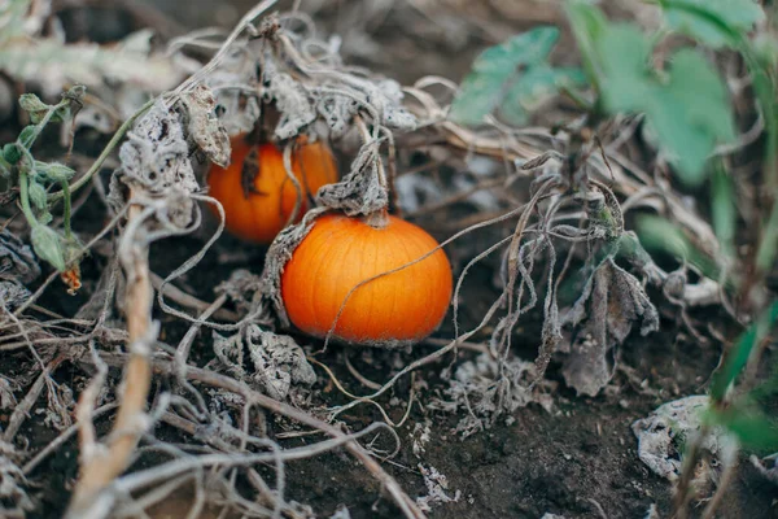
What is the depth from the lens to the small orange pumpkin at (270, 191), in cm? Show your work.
Edge pixels: (206, 179), (338, 179)
Actual size across the line of sight ≈ 9.1 cm
Size in the image = 338 − 206 = 132 px
Focal length ≈ 1250 px
Depth = focal length × actual size / size in the image = 1250 × 9.1 / 132 = 86.2 cm
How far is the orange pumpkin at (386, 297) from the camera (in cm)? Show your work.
Edge pixels: (280, 280), (453, 280)
Actual size across the line of sight ≈ 11.0 cm
Size in the image = 453 − 280 = 173 px
Depth = focal length × actual size / size in the image = 1250 × 11.0 / 173 = 79.5 cm
